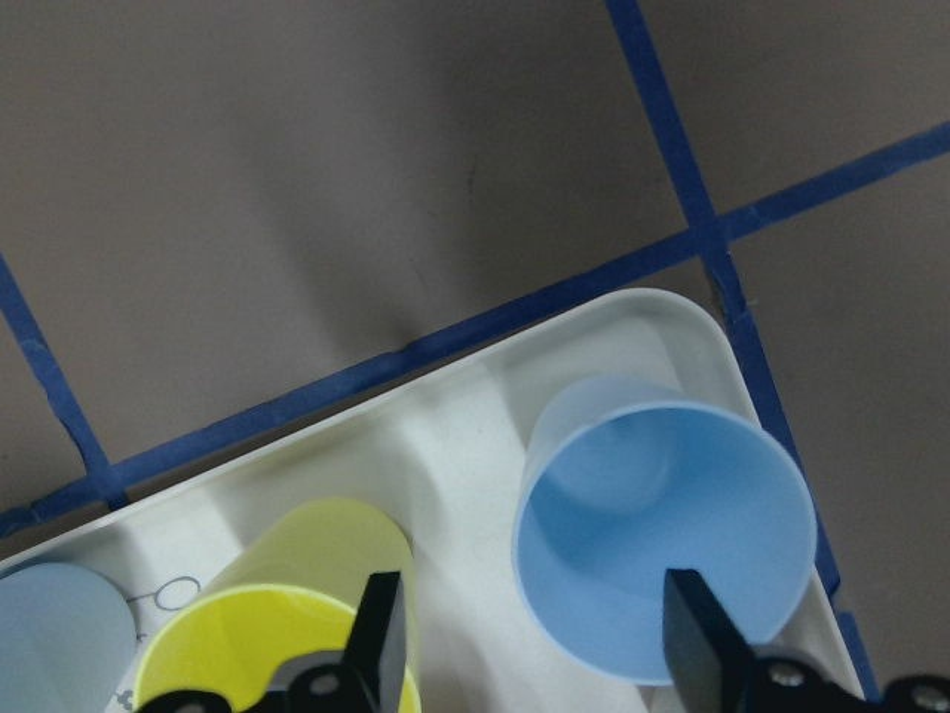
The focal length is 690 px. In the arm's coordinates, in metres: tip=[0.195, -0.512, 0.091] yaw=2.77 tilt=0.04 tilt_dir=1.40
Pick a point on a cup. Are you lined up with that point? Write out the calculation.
Cup: at (647, 479)
Where the gripper would land: (524, 556)
Gap right in the picture ≈ 0.050 m
Gap up in the picture ≈ -0.002 m
Picture right, in the arm's axes = (cos(yaw), sin(yaw)) = (cos(2.77), sin(2.77)) = (-0.932, 0.363)
Picture up, in the arm's axes = (-sin(yaw), cos(yaw)) = (-0.363, -0.932)
Move = gap right × picture right + gap up × picture up = 0.050 × (-0.932, 0.363) + (-0.002) × (-0.363, -0.932) = (-0.046, 0.020) m
Goal = tip + move = (0.195, -0.512) + (-0.046, 0.020) = (0.149, -0.492) m
Length of the move = √((-0.046)² + 0.020²) = 0.050 m
Lined up (within 0.02 m)? 0.050 ≥ 0.02, so no
